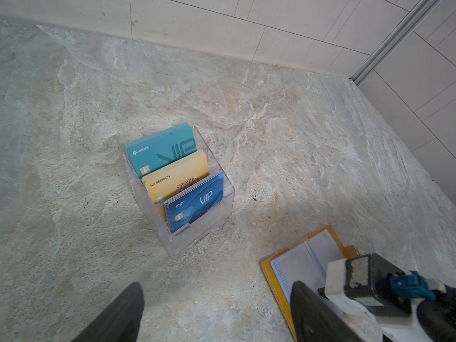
is the gold credit card seen at (173,178) on the right or left of the robot hand in this shot? left
Should the robot move its gripper left or right to get away from the blue card seen at (160,148)? right
Which vertical direction in image space decreases the gripper's distance from the blue card seen at (160,148)? up
